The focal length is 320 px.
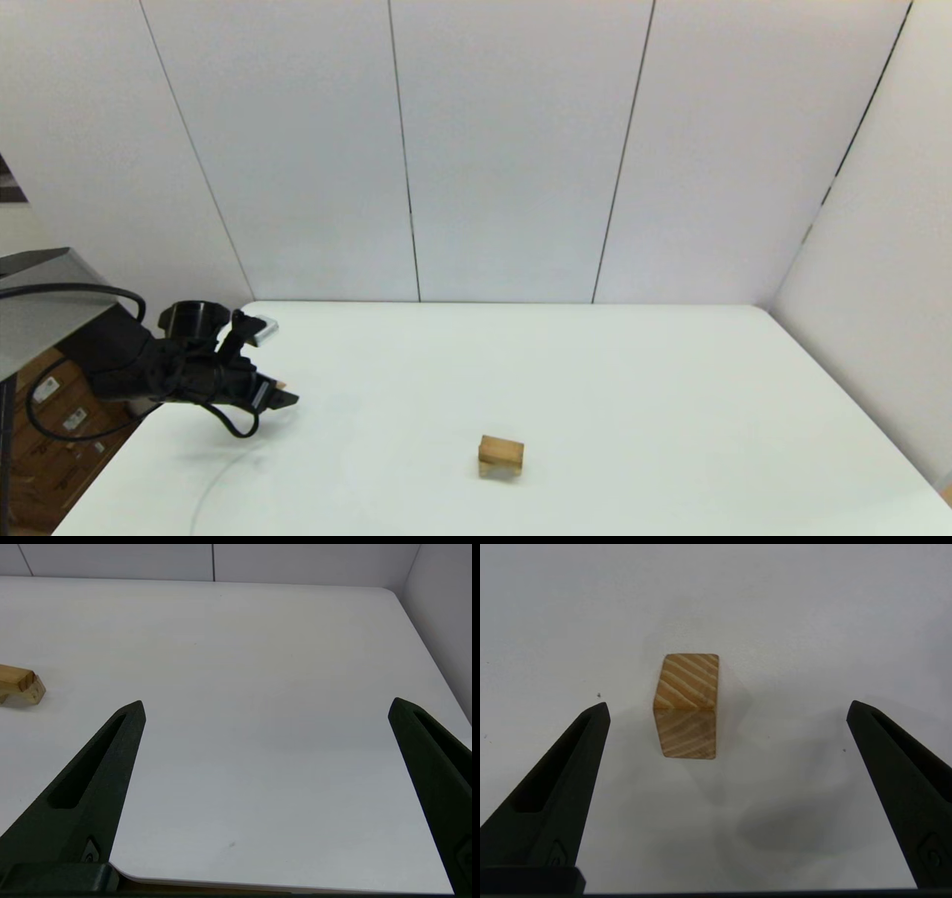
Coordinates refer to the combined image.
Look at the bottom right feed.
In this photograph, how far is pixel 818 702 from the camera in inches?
5.66

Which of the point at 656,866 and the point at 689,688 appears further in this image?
the point at 656,866

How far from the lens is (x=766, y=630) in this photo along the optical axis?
0.143 meters

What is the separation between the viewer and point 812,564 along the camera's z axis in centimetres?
14.0

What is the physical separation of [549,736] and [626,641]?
6.0 cm

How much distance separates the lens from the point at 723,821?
0.150 meters

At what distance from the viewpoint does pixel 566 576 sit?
14.7 cm

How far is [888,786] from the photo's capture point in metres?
0.098

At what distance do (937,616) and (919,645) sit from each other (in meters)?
0.014

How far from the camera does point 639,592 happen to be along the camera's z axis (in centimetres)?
14.5

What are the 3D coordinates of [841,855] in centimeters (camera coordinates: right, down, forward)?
(5.9, 6.3, 14.7)

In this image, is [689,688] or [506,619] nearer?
[689,688]

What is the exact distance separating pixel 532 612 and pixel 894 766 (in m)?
0.164

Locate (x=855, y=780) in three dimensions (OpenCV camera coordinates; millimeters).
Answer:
(63, 27, 145)

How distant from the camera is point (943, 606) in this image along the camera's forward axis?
0.138 m

